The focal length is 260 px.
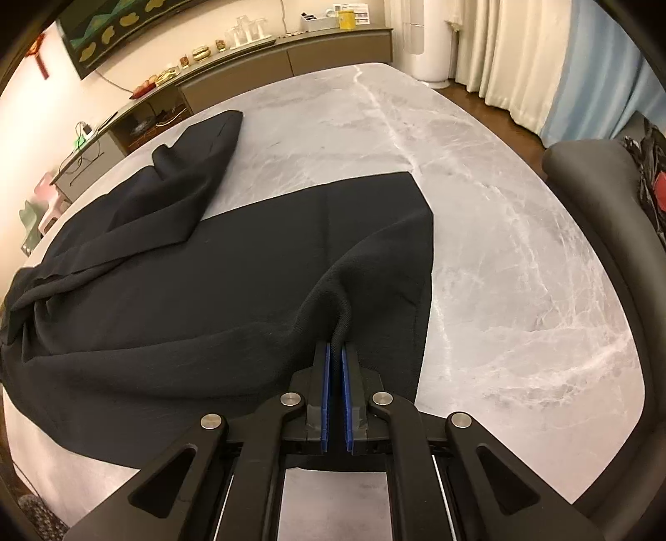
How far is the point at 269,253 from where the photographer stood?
17.4 cm

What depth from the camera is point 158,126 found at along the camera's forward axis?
3.418ft

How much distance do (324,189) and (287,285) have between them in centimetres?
8.6

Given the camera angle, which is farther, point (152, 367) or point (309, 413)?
point (152, 367)

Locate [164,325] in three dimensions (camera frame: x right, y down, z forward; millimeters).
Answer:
(-125, 31, 161)

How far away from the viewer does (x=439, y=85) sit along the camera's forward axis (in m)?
1.164

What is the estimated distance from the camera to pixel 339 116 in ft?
0.842

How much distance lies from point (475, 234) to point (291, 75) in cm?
140.3

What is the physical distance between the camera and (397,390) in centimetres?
12.4

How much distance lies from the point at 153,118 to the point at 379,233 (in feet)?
5.771

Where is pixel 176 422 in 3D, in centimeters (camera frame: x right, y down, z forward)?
(-10.1, 9.0, 12.6)

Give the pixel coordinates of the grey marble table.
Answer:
(499, 249)

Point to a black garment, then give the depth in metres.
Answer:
(175, 291), 0.172 metres

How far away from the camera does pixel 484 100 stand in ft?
3.640

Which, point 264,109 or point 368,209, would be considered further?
point 264,109

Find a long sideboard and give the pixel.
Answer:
(249, 62)

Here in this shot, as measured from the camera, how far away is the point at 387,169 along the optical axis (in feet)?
0.666

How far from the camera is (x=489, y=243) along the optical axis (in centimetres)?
16.1

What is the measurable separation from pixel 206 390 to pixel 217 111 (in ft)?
1.377

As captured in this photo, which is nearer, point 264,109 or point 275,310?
point 275,310
